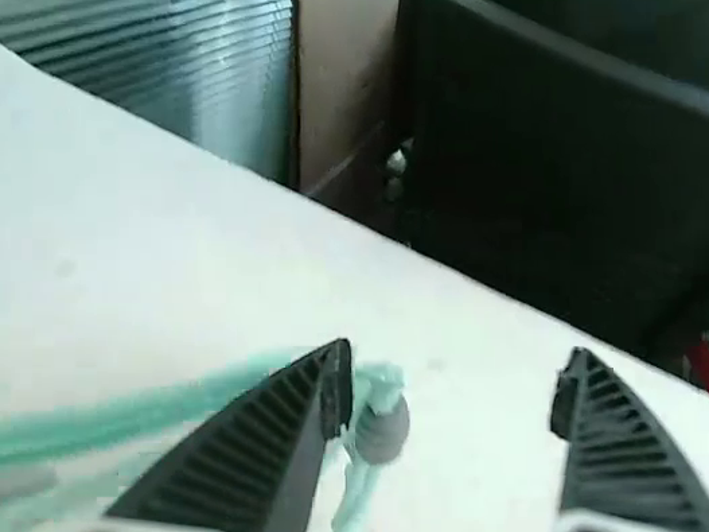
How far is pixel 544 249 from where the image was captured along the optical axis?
2.465 feet

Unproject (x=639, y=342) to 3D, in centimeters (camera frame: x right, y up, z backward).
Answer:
(38.2, -10.3, -79.5)

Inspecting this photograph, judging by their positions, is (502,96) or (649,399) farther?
(502,96)

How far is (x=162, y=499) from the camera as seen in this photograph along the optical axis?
0.086 m

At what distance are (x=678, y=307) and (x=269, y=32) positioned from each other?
2.699ft

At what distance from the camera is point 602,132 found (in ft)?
1.893

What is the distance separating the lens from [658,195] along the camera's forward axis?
2.014 feet

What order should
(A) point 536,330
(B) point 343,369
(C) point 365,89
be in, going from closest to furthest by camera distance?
(B) point 343,369 → (A) point 536,330 → (C) point 365,89

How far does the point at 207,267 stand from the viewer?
477 millimetres

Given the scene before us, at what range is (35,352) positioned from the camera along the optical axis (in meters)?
0.400

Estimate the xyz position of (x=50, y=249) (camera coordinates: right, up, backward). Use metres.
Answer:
(-0.225, 0.012, -0.467)

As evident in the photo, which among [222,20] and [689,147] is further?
[222,20]

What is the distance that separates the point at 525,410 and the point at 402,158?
1.692 feet

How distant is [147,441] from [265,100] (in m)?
0.971

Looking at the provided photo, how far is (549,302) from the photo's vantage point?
0.782 m

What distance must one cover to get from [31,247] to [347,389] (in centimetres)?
41.4

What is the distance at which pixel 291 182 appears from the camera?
1290 mm

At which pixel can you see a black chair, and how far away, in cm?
[579,166], 63.0 cm
